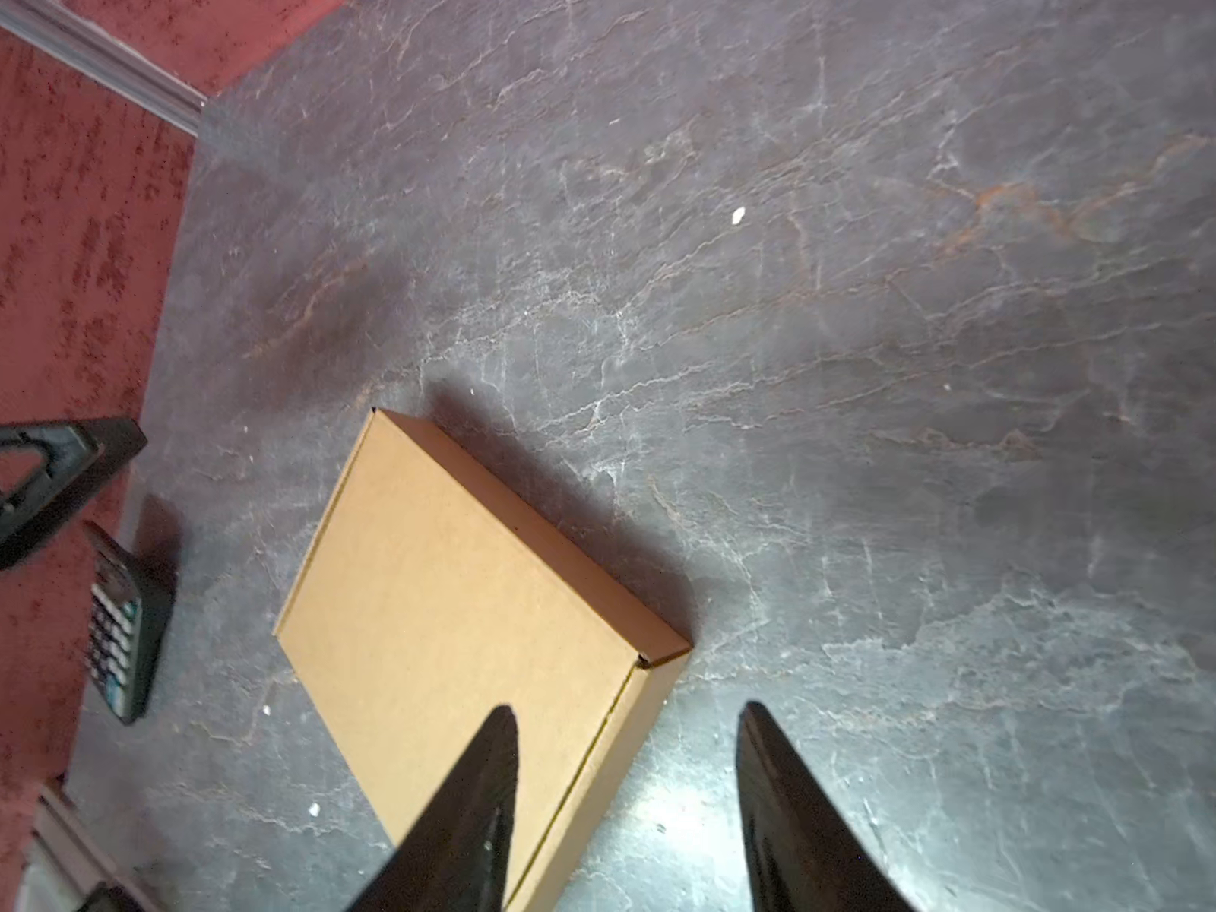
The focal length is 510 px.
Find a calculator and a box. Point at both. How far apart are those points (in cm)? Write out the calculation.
Calculator: at (130, 600), depth: about 43.2 cm
Box: at (449, 612), depth: about 22.9 cm
Gap in the image plane: about 34.2 cm
Depth gap = 43.2 - 22.9 = 20.3 cm
Total distance = sqrt(gap in the image plane^2 + depth gap^2) = sqrt(34.2^2 + 20.3^2) = 39.8 cm
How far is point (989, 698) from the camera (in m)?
0.163
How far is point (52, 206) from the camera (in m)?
0.544
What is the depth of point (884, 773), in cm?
17.4
